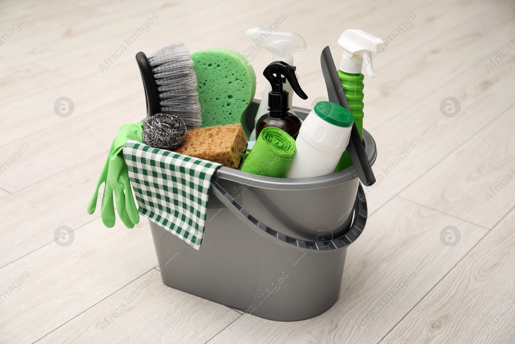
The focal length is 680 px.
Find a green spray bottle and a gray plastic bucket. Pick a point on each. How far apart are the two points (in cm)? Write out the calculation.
Green spray bottle: pixel (354, 75), depth ~ 98.4 cm
Gray plastic bucket: pixel (271, 240), depth ~ 101.9 cm
Difference across the image ~ 26.9 cm
Depth difference = 101.9 - 98.4 = 3.5 cm
Total distance = sqrt(difference across the image**2 + depth difference**2) = sqrt(26.9**2 + 3.5**2) = 27.1 cm
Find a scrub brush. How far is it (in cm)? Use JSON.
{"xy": [171, 83], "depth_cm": 108.7}
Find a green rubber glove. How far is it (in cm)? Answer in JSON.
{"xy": [117, 181], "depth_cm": 104.9}
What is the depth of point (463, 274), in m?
1.22
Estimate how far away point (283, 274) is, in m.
1.07
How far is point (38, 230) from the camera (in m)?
1.33
